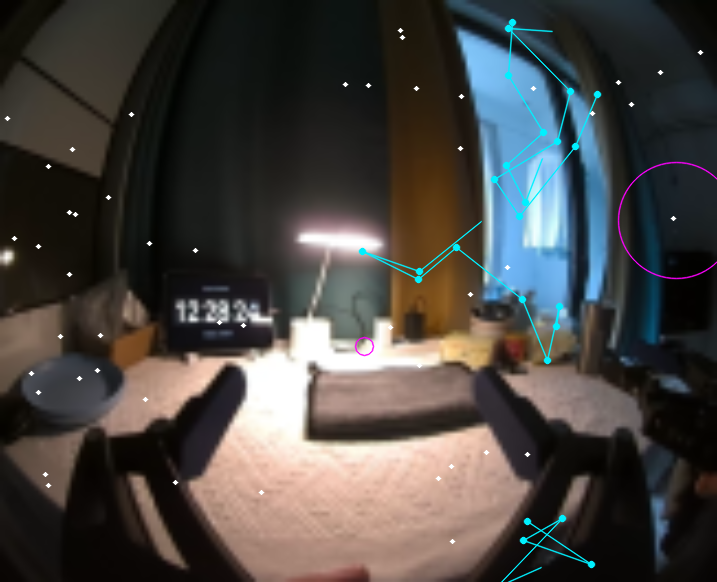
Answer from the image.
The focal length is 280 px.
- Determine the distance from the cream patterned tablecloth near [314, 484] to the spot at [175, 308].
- Close to 45.7 centimetres.
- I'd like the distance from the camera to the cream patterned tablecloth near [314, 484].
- It's 21.3 centimetres away.
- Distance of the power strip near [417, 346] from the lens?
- That's 62.5 centimetres.
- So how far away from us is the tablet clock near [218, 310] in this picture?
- Looks like 53.5 centimetres.
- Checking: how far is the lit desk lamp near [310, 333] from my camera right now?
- Approximately 58.1 centimetres.
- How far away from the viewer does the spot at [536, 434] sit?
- I'd estimate 6.1 centimetres.
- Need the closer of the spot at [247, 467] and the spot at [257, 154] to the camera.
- Going with the spot at [247, 467].
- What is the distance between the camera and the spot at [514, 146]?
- It's about 200.7 centimetres away.
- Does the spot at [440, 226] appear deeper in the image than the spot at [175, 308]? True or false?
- True
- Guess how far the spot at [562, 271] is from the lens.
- 175.2 centimetres or so.
